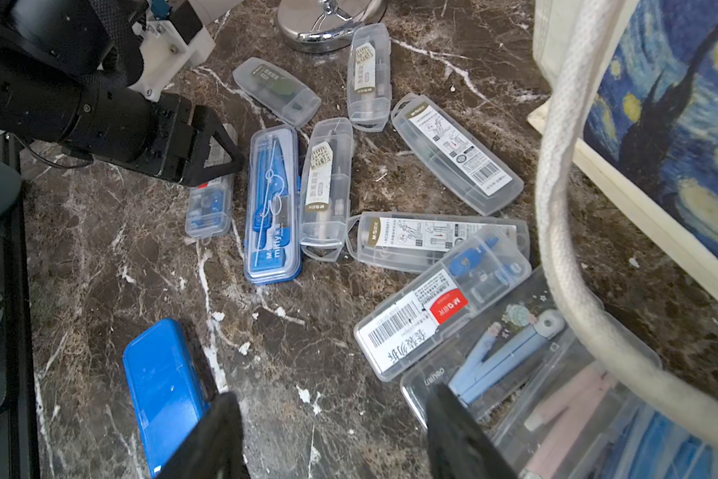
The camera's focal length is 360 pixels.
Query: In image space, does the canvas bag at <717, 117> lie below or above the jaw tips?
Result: Above
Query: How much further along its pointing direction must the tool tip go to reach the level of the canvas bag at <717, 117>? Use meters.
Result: 0.090 m
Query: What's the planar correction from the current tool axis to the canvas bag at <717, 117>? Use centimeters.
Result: Right: 16.4 cm and up: 5.0 cm
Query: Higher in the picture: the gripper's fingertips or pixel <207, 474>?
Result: The gripper's fingertips
